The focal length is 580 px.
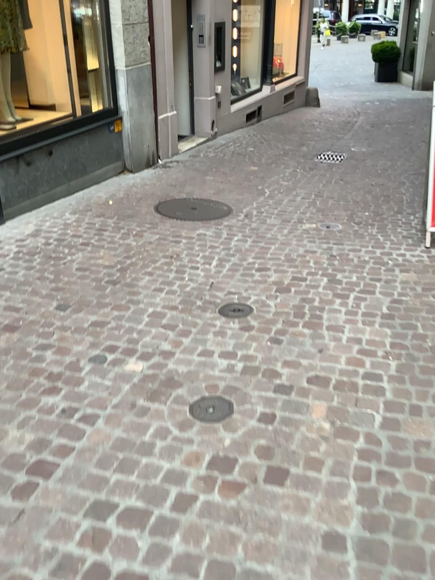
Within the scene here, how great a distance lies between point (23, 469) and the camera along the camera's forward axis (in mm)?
2147

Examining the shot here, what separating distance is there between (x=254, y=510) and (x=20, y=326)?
1748mm

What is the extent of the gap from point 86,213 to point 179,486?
3.27 metres

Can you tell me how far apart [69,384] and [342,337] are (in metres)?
1.37

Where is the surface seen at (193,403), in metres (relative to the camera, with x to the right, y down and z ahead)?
(-0.10, 0.49, 2.55)

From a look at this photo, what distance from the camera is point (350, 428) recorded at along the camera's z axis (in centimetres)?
235

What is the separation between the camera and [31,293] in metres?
3.52

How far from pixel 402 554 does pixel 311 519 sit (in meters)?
0.29

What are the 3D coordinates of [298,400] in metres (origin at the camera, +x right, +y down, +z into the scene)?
(0.35, 0.48, 2.53)

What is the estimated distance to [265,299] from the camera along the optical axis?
3478 mm

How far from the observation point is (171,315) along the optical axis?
130 inches

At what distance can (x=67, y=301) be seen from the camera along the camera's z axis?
342 cm

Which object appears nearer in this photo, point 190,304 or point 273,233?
point 190,304

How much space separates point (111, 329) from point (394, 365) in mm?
1464

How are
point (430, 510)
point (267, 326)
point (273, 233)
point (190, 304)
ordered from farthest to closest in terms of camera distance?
point (273, 233)
point (190, 304)
point (267, 326)
point (430, 510)

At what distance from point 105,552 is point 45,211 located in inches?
142

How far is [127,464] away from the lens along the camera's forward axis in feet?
7.19

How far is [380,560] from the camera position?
1.79 m

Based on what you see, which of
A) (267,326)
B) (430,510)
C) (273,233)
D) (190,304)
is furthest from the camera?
(273,233)

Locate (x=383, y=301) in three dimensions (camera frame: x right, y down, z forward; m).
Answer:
(0.96, 0.07, 3.38)

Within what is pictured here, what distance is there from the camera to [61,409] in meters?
2.49

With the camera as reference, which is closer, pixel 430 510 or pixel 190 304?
pixel 430 510
